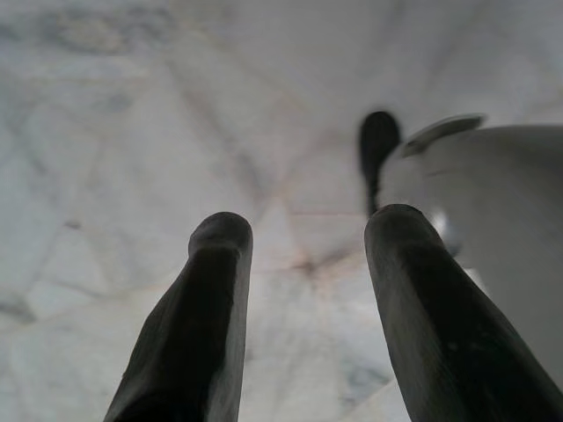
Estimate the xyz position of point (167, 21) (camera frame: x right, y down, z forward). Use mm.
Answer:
(-180, -290, 549)

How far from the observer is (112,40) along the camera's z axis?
1.852ft

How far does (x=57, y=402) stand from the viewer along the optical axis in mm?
746

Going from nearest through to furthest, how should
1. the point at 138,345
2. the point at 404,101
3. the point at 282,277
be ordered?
the point at 138,345 → the point at 404,101 → the point at 282,277

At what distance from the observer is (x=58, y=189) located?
0.622 meters

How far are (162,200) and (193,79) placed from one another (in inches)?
7.94

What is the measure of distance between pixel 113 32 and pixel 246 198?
1.097 feet

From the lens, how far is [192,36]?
54.8 cm

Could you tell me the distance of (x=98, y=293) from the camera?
649 millimetres

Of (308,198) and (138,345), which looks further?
(308,198)

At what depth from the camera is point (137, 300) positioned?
64.0 centimetres

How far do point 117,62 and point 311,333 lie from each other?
54.8 centimetres

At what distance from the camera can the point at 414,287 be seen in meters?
0.069

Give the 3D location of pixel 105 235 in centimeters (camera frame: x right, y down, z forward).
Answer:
(-31.4, 4.4, 62.5)

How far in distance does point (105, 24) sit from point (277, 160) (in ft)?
1.134

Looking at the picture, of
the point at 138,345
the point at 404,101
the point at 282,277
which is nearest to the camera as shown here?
the point at 138,345

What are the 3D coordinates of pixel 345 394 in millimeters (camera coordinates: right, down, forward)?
(106, 324, 626)

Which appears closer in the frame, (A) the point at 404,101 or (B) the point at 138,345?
(B) the point at 138,345

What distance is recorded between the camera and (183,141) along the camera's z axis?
58.1 centimetres

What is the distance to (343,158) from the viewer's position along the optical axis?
0.560 m

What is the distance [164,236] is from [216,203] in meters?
0.111

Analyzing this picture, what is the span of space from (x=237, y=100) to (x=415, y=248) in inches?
20.63

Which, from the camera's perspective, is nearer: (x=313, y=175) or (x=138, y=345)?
(x=138, y=345)
